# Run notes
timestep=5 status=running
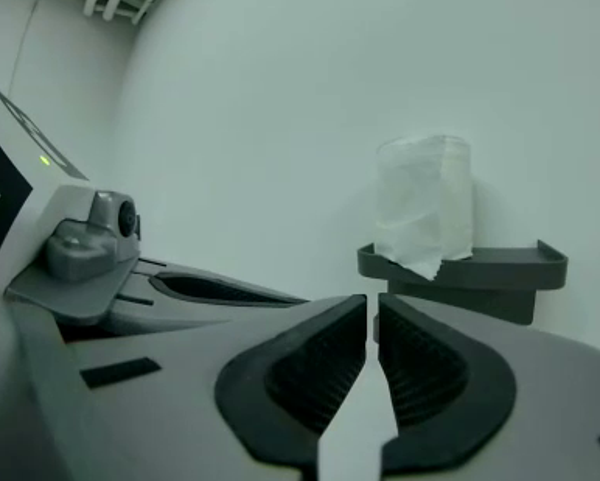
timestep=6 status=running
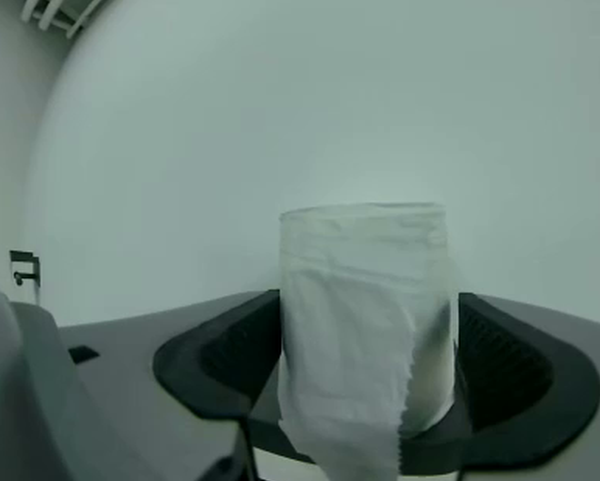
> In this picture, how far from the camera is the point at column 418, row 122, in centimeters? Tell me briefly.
It's about 14.8 cm away.
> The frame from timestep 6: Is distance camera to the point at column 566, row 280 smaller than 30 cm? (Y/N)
Y
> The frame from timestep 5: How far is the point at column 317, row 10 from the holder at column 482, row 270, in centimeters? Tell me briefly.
Close to 48.4 cm.
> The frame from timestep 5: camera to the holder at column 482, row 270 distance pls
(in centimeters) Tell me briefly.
The holder at column 482, row 270 sits about 13.6 cm away.
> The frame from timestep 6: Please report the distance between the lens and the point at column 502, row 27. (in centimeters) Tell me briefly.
It's about 10.4 cm away.
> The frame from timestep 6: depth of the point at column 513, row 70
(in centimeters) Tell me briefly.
Somewhere near 10.9 cm.
